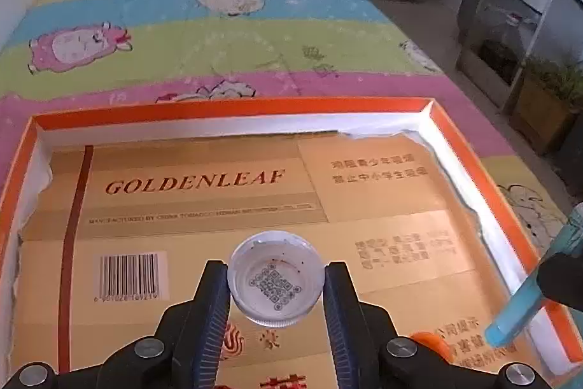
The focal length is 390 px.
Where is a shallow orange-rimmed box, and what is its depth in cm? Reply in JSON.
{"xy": [557, 342], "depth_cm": 16.8}
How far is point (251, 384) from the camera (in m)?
0.161
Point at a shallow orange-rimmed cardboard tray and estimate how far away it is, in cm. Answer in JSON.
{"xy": [118, 204], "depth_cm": 22.0}
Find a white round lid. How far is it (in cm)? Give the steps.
Location: (277, 273)
Opposite edges: (241, 243), (308, 311)
Size in pixels = sqrt((308 - 241)^2 + (311 - 243)^2) = 95 px
Real size: about 3.1 cm
Distance = focal length * real size / size in pixels = 390 * 3.1 / 95 = 12.7 cm
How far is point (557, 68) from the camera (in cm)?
113.2
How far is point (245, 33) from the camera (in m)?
0.405
